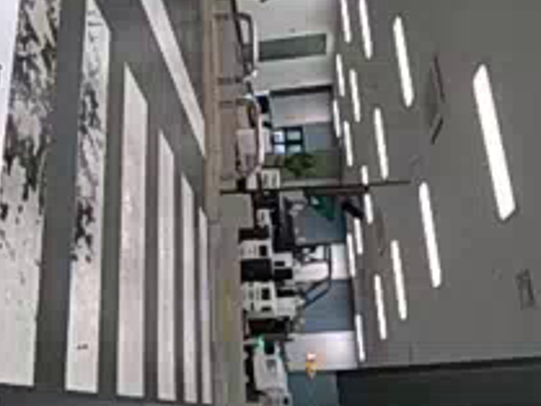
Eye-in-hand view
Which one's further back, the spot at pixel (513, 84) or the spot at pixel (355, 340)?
spot at pixel (355, 340)

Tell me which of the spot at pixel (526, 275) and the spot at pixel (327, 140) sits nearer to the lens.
spot at pixel (526, 275)

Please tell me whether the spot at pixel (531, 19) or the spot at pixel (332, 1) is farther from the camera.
spot at pixel (332, 1)

